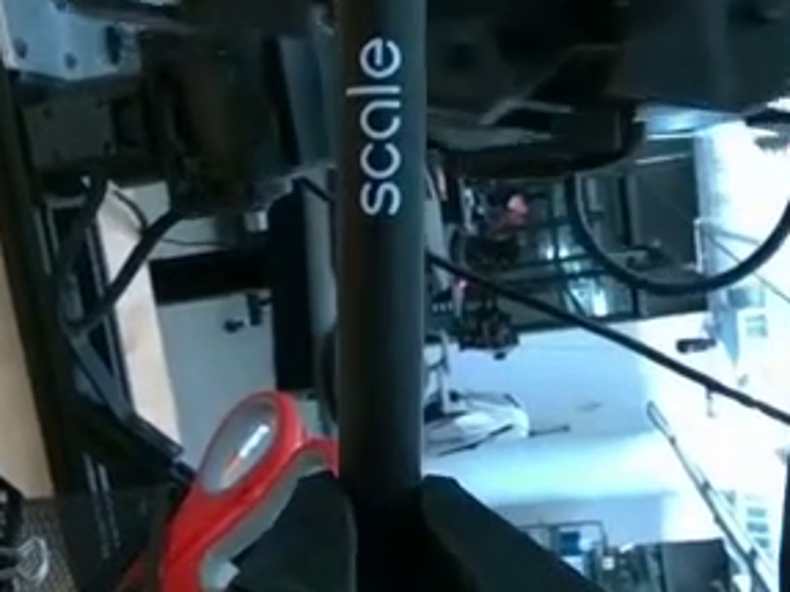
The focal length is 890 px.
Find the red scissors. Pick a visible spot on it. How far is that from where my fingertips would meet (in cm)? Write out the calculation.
Where the fingertips would meet: pixel (384, 509), depth ≈ 11.0 cm
Red scissors: pixel (268, 452), depth ≈ 31.7 cm
Ahead = object depth - fingertip depth = 31.7 - 11.0 = 20.7 cm
Right of the fingertips ≈ -2.2 cm
Down from the fingertips ≈ 1.6 cm
Total distance = √(ahead² + right² + down²) = √(20.7² + (-2.2)² + 1.6²) = 20.9 cm
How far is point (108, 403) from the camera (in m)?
0.44
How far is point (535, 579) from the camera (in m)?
0.08
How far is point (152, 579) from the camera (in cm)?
31.8
